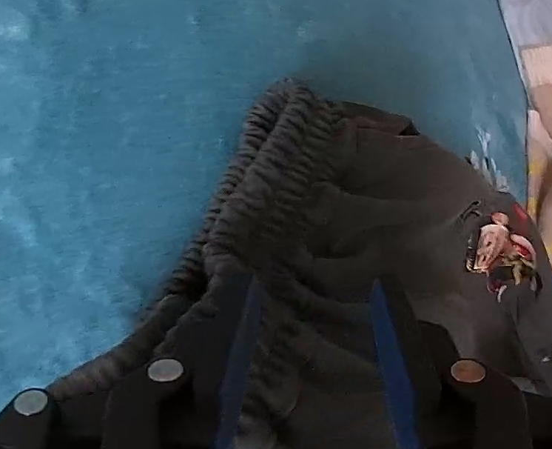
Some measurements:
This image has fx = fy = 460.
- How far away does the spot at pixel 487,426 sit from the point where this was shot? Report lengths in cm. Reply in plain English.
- Looking through the camera, the spot at pixel 487,426 is about 6.4 centimeters away.
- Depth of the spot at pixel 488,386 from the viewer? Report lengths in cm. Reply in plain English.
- Seen from the camera, the spot at pixel 488,386 lies at a depth of 7.3 centimeters.
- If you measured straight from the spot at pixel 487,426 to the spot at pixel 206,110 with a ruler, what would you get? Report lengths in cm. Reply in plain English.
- The segment joining the spot at pixel 487,426 and the spot at pixel 206,110 has a length of 17.3 centimeters.
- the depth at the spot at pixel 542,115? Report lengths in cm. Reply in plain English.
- Measured from the camera, the spot at pixel 542,115 is 53.2 centimeters away.
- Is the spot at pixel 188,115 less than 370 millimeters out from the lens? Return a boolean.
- True
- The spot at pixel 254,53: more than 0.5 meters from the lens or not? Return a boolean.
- False
